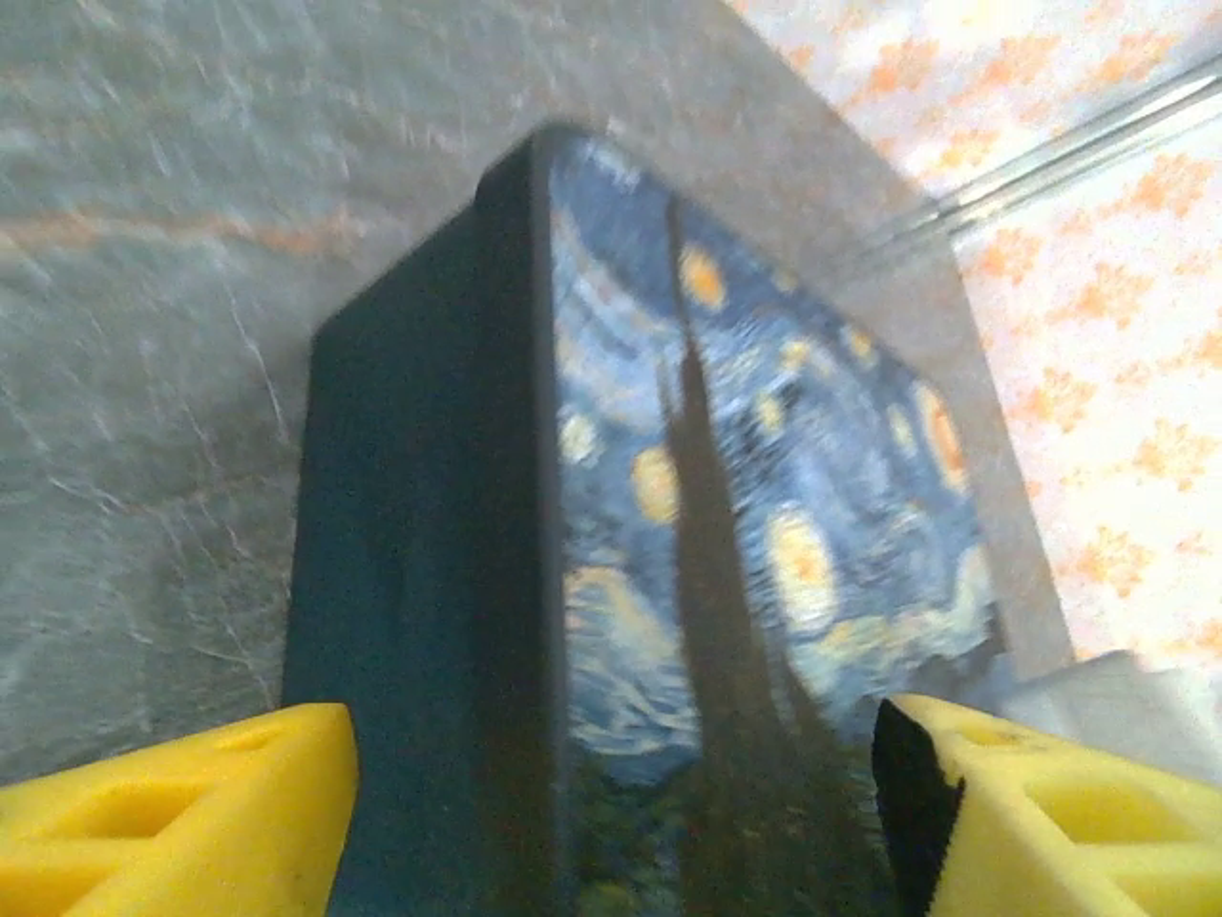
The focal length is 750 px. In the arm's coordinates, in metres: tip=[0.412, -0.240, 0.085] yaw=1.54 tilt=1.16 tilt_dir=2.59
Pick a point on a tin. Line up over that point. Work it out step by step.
Tin: pixel (669, 554)
Spot straight below the gripper: (611, 738)
Offset right in the picture ~ 0.007 m
Offset up in the picture ~ 0.025 m
Picture right, in the arm's axes = (cos(yaw), sin(yaw)) = (cos(1.54), sin(1.54)) = (0.031, 1.000)
Picture up, in the arm's axes = (-sin(yaw), cos(yaw)) = (-1.000, 0.031)
Move = offset right * picture right + offset up * picture up = 0.007 * (0.031, 1.000) + 0.025 * (-1.000, 0.031) = (-0.025, 0.008) m
Target = tip + move = (0.412, -0.240) + (-0.025, 0.008) = (0.387, -0.232) m
Length of the move = sqrt((-0.025)**2 + 0.008**2) = 0.026 m
Lined up already (within 0.02 m)? 0.026 >= 0.02, so no
